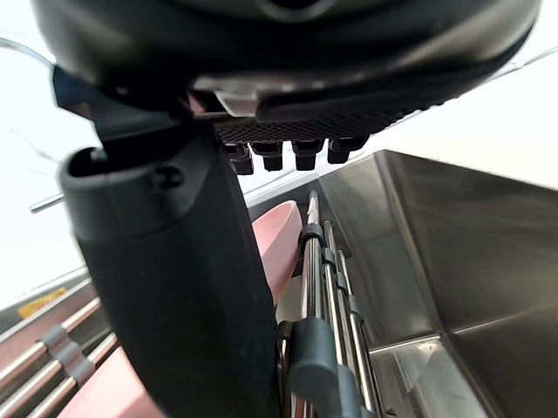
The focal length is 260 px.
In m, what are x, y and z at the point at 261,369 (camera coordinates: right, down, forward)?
(-0.006, 0.042, 0.071)

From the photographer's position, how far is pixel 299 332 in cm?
8.0

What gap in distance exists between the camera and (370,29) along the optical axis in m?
0.049

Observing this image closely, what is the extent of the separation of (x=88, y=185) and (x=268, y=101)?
1.60 inches

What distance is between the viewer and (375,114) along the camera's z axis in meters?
0.073

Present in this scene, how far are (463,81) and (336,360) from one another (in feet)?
0.263

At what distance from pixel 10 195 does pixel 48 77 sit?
0.223 metres

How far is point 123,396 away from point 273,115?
0.335ft

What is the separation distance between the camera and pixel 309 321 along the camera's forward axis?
84mm

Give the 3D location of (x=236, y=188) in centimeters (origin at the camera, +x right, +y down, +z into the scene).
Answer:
(-1.3, -0.7, 7.2)

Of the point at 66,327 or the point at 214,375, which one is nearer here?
the point at 214,375

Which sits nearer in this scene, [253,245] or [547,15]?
[253,245]

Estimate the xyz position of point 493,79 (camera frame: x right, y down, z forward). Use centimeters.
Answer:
(24.2, -15.3, 29.9)

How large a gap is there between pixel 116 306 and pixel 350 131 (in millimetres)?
80

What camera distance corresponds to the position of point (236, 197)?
7.0 cm

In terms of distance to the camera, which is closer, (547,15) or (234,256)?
(234,256)

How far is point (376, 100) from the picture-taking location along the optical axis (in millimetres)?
64

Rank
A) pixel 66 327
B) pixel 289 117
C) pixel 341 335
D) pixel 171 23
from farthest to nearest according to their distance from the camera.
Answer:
pixel 66 327 → pixel 341 335 → pixel 289 117 → pixel 171 23

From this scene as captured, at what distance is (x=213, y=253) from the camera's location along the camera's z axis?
60 millimetres

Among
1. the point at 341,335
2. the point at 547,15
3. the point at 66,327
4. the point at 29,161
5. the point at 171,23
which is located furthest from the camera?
the point at 29,161

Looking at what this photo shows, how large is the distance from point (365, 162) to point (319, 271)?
222 mm

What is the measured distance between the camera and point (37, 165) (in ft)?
1.393

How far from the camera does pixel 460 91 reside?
64 millimetres
